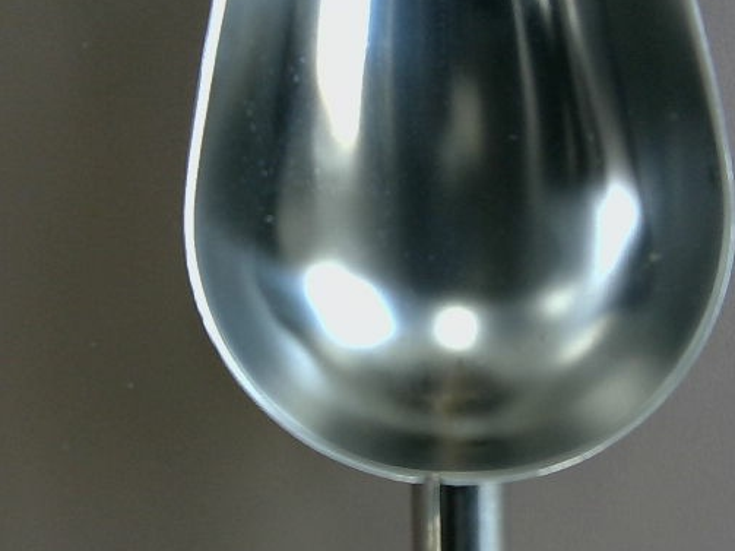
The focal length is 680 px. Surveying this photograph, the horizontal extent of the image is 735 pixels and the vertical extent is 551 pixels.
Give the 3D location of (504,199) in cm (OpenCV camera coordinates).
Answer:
(2.8, -1.5, 13.5)

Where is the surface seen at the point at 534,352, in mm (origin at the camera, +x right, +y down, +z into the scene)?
(32, 15, 129)

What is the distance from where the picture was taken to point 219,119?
0.411ft

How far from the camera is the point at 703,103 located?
146 millimetres

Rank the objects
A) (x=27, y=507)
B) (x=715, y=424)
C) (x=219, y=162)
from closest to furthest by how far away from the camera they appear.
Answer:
(x=219, y=162) < (x=715, y=424) < (x=27, y=507)

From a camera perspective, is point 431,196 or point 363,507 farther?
point 363,507

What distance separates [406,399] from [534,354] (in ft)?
0.09

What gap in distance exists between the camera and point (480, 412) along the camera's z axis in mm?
124

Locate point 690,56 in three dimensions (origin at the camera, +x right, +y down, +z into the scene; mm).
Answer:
(71, -48, 146)

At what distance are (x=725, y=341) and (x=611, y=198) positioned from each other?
0.10 meters

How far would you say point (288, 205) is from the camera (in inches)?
5.13

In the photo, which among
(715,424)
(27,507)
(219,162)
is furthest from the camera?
(27,507)

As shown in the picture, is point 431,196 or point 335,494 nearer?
point 431,196

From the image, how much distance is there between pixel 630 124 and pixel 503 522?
0.08 metres

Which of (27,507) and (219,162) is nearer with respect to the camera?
(219,162)

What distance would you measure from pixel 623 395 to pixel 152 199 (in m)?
0.15

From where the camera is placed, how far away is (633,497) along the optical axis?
208mm

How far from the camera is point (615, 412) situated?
12.1cm

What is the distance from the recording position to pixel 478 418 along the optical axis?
0.405 feet

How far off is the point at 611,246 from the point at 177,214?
0.13m

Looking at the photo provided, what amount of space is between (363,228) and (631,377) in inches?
2.32

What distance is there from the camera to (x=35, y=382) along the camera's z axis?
219mm

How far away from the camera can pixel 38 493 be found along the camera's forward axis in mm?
224
